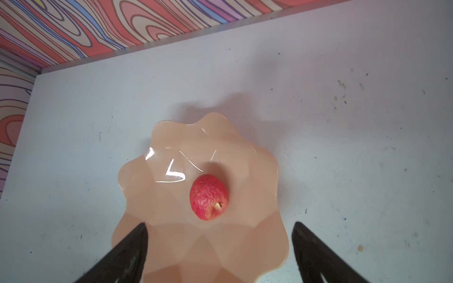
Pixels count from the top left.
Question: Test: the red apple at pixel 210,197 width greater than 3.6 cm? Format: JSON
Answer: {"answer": true}

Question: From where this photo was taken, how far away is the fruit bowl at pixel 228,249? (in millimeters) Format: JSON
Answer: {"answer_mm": 232}

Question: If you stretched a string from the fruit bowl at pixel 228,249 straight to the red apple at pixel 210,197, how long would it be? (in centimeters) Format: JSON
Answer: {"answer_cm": 7.6}

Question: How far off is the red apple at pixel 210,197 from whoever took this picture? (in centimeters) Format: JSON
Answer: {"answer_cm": 23.1}

